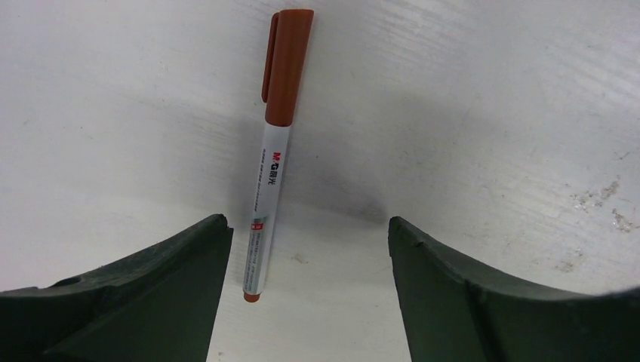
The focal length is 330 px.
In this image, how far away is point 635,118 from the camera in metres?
0.126

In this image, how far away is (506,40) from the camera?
11.7 centimetres

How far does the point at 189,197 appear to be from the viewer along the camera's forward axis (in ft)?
0.516

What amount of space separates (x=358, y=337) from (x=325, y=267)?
58 mm

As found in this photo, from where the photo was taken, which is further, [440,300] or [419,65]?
[419,65]

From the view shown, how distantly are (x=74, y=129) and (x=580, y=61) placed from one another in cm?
20.9

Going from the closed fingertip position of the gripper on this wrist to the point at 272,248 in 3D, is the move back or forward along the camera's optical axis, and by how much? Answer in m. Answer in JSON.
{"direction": "forward", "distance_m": 0.019}

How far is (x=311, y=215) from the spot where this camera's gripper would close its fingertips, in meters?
0.008

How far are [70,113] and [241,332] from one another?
0.150 metres

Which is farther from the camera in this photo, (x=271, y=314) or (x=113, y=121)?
(x=271, y=314)

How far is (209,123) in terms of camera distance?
13.9cm

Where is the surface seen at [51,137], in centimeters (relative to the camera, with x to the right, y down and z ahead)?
(-12.2, -2.2, 14.8)

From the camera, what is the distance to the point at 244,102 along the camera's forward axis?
0.440ft

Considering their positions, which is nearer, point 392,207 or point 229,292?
point 392,207

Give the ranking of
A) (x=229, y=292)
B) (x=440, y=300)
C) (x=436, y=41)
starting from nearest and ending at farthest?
(x=440, y=300) < (x=436, y=41) < (x=229, y=292)

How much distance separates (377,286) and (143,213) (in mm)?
127

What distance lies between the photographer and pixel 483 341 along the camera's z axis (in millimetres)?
60

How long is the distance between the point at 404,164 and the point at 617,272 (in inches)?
4.93

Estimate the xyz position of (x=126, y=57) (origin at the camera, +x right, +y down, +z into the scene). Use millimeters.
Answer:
(-76, -51, 129)

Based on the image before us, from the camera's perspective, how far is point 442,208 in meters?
0.151

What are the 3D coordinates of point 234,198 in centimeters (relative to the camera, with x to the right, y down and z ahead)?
(-4.0, 0.7, 15.6)

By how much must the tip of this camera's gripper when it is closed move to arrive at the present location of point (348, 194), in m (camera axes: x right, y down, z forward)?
(0.019, -0.013, 0.001)

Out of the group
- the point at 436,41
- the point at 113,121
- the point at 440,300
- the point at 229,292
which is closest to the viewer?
the point at 440,300

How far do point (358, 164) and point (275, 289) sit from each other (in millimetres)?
88

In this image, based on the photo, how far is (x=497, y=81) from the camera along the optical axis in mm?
124

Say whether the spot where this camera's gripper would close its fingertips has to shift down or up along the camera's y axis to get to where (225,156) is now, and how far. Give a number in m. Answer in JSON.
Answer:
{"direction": "up", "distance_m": 0.030}

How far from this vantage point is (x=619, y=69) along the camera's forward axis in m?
0.119
